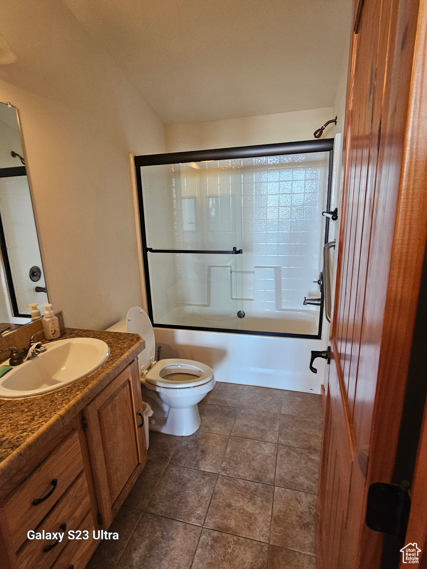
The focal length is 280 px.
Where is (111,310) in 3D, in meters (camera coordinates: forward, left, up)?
(2.06, 0.76, -0.20)

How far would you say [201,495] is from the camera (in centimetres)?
153

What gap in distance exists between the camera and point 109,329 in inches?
77.0

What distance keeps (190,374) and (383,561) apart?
5.55 feet

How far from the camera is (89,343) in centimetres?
138

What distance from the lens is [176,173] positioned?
2766 mm

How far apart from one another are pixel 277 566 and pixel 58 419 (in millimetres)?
1148

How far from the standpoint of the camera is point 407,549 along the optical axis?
0.37 metres

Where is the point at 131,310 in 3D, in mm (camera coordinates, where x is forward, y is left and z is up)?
(1846, 546, -174)

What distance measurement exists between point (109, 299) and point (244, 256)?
1568 millimetres

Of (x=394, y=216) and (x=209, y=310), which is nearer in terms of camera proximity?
(x=394, y=216)

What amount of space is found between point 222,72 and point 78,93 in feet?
3.47

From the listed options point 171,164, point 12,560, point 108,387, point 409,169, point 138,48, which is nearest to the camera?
point 409,169

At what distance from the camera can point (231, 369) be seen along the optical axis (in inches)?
99.7

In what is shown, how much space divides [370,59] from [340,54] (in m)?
1.75

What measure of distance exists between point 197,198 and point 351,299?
2397 mm

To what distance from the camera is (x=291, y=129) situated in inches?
104

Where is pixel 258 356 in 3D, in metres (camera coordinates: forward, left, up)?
(2.43, -0.39, -0.63)

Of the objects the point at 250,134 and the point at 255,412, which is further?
the point at 250,134

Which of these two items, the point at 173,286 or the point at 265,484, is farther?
the point at 173,286

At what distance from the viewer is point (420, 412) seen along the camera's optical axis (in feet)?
1.18

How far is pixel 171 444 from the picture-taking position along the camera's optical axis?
1.88 m

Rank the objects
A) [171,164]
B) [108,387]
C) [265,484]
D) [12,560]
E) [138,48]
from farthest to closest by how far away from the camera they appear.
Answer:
[171,164] > [138,48] > [265,484] > [108,387] > [12,560]
